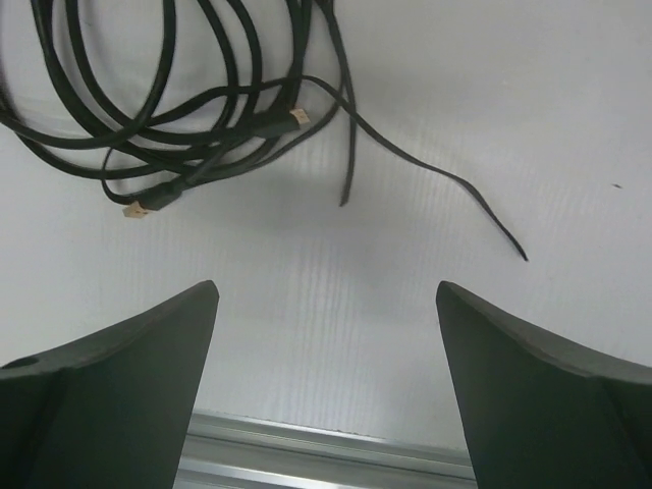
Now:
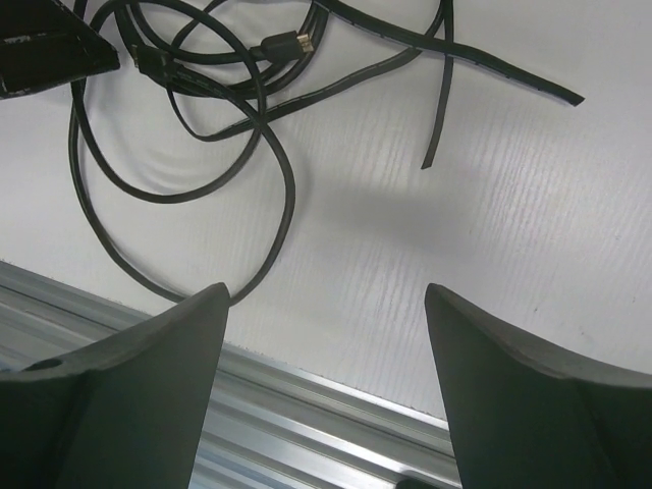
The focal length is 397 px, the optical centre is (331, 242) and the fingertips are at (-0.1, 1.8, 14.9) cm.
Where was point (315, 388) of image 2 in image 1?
[237, 425]
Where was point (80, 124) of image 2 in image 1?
out of view
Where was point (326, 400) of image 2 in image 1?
[254, 436]
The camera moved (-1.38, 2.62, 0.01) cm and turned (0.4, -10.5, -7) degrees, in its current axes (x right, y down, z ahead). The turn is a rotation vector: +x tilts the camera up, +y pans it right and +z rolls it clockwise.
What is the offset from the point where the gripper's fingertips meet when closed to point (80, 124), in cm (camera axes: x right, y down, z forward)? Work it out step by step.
Match in image 1: out of view, so can't triangulate
Estimated depth ~ 26.2 cm
Right of the camera ~ -16.8 cm
Down from the camera ~ -7.8 cm
Offset = (right, down, depth) - fingertips = (-16.8, -7.8, 26.2) - (-0.1, 1.8, 14.9) = (-16.7, -9.6, 11.3) cm
Between the fingers? no
